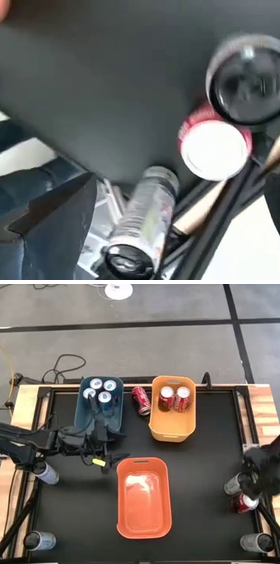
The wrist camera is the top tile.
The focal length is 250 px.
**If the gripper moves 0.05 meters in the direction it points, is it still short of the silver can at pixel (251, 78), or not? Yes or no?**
yes

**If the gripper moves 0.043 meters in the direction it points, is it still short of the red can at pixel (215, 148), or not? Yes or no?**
yes

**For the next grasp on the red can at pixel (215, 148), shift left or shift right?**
right

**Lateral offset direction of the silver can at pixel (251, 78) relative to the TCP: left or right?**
right

